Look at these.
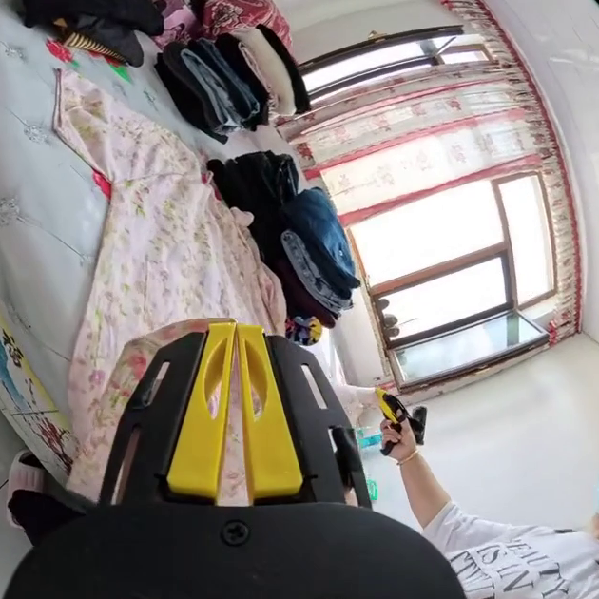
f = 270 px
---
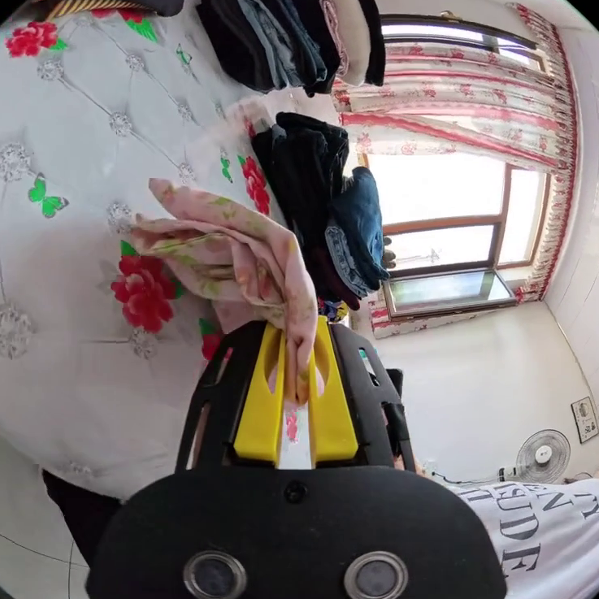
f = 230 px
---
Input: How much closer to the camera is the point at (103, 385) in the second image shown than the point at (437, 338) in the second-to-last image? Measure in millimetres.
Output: 2279 millimeters
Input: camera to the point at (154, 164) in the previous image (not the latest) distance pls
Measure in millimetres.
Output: about 437 millimeters
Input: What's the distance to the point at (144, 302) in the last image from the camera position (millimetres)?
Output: about 182 millimeters
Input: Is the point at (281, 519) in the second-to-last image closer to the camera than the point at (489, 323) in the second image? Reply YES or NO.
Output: YES
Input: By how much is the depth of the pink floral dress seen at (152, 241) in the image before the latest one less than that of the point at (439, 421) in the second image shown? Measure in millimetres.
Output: 1236 millimeters
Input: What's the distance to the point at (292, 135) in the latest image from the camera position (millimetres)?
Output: about 523 millimeters
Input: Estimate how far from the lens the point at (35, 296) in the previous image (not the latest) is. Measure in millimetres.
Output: about 170 millimeters
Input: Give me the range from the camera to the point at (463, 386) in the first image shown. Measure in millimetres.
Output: about 2034 millimeters
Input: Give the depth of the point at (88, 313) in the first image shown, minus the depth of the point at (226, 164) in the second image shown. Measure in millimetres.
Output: -151 millimeters
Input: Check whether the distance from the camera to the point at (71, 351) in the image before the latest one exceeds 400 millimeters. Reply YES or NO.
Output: NO
